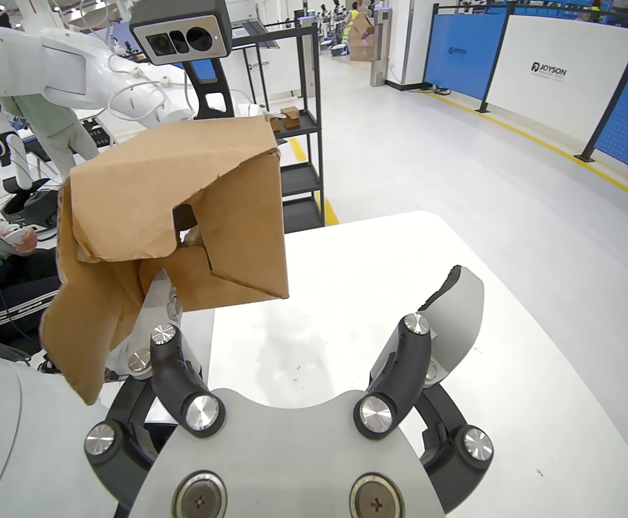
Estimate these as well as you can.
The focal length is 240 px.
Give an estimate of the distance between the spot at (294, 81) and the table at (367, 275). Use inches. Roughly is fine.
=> approx. 146 in
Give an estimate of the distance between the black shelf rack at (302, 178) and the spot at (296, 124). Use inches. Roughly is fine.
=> approx. 11 in
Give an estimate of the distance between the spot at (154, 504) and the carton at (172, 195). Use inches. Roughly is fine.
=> approx. 3 in
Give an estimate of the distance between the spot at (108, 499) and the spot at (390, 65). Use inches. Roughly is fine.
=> approx. 201 in
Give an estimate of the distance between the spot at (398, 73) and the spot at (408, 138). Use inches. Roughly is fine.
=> approx. 76 in
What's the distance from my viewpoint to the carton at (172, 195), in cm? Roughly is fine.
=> approx. 9 cm
